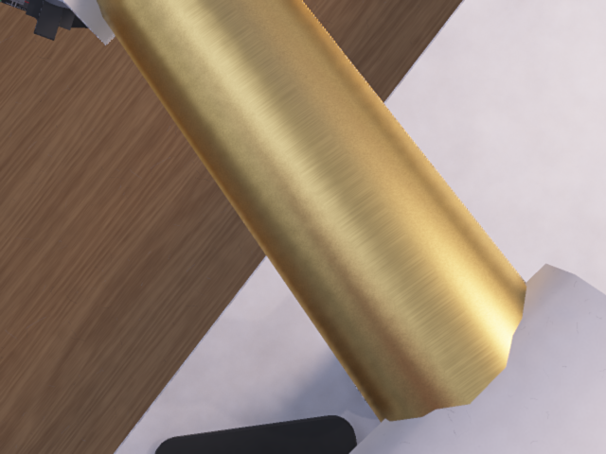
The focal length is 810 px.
| farther from camera (the surface at x=157, y=384 vs the surface at x=322, y=423) | The surface at x=157, y=384. |
| the surface at x=338, y=449 distance from viewpoint | 34 inches. |
| closer one (the surface at x=328, y=434, the surface at x=25, y=238) | The surface at x=328, y=434. |
| camera depth of the surface at x=207, y=432 | 35 inches. |
